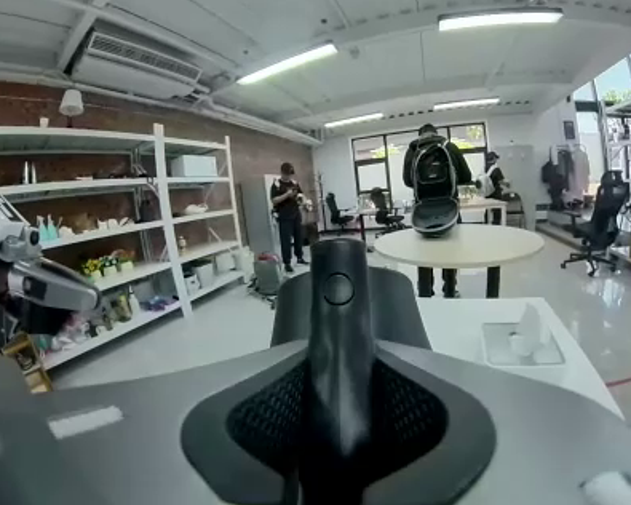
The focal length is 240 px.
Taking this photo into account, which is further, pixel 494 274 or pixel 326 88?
pixel 326 88

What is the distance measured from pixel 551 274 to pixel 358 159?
4.400 meters

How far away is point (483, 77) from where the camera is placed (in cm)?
267.0

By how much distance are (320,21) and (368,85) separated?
1789 mm

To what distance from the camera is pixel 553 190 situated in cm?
355.1

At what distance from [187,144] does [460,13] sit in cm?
296.2

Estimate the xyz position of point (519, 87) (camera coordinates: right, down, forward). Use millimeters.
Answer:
(3487, -2776, 2686)

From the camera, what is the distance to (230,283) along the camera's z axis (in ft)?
11.371

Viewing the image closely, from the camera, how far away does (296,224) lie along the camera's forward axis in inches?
142.68

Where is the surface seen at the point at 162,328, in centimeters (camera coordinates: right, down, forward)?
(-156.3, 79.7, 228.5)

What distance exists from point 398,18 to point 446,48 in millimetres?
1009

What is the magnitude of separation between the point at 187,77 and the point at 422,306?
3068mm

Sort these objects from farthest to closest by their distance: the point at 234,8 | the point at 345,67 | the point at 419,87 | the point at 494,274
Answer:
1. the point at 419,87
2. the point at 345,67
3. the point at 234,8
4. the point at 494,274

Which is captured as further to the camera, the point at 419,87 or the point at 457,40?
the point at 419,87

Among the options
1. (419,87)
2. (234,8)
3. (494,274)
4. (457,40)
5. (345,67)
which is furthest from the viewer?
(419,87)

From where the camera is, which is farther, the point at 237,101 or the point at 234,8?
the point at 237,101

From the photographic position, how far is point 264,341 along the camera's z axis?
1.967 metres

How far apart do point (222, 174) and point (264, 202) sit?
83.4cm

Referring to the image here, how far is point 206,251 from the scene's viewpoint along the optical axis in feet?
9.180

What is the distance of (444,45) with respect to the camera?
6.743 ft

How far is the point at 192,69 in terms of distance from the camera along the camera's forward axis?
6.899 ft

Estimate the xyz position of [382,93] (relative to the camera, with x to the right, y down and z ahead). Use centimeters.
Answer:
(109.5, -267.4, 343.4)

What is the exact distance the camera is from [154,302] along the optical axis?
223.6 cm
